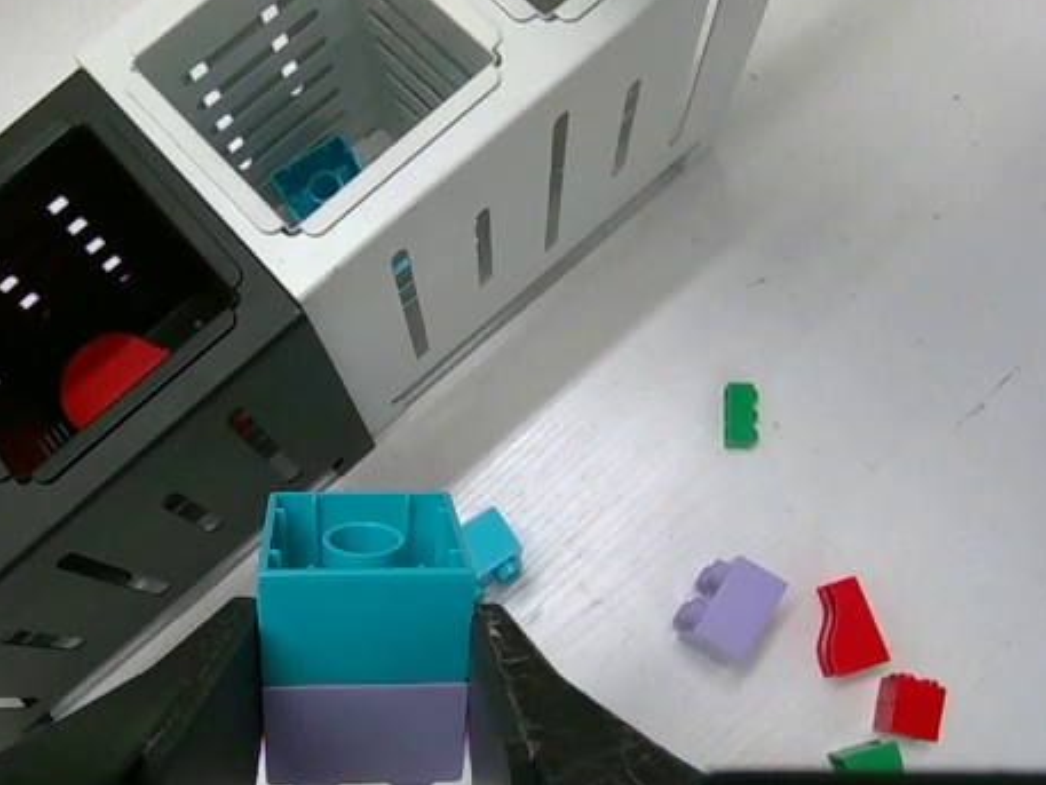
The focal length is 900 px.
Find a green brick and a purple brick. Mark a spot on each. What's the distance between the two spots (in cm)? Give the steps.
Green brick: at (877, 751), depth ≈ 30.8 cm
Purple brick: at (724, 621), depth ≈ 30.5 cm
Gap in the image plane ≈ 7.1 cm
Depth gap = 30.8 - 30.5 = 0.3 cm
Total distance = sqrt(gap in the image plane^2 + depth gap^2) = sqrt(7.1^2 + 0.3^2) = 7.1 cm
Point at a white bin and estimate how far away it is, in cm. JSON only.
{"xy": [511, 99], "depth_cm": 23.9}
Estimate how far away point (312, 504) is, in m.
0.153
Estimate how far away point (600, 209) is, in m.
0.336
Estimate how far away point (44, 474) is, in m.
0.233
